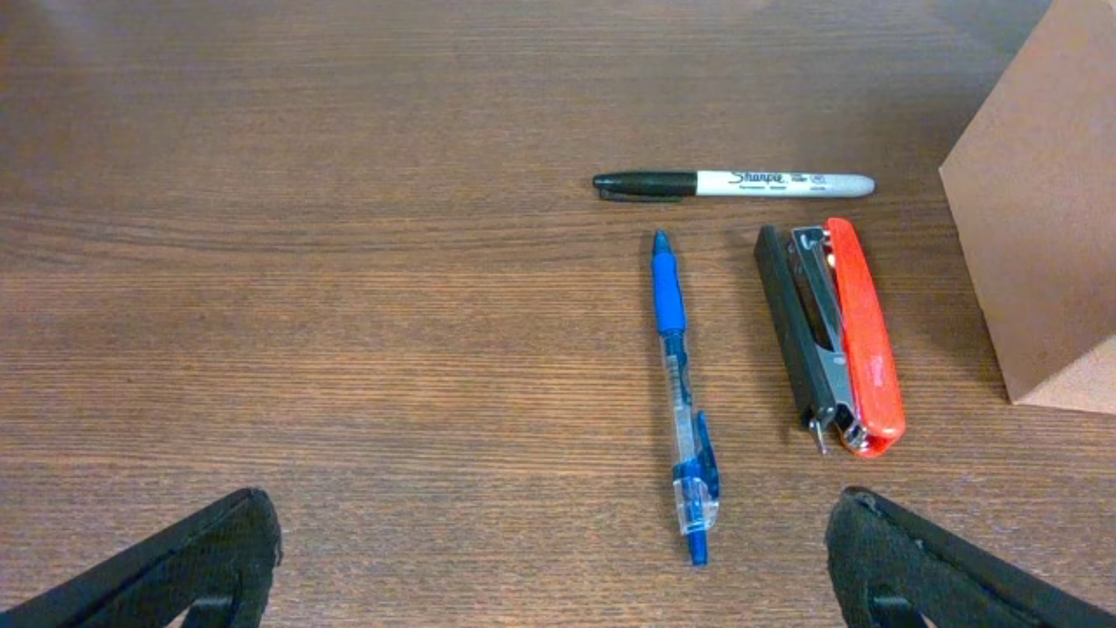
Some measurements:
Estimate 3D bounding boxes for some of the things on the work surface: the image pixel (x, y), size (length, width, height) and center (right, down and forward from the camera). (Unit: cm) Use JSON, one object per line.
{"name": "red and black stapler", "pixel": [818, 285], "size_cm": [9.9, 3.9, 2.2], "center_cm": [10.7, 0.8, 22.6]}

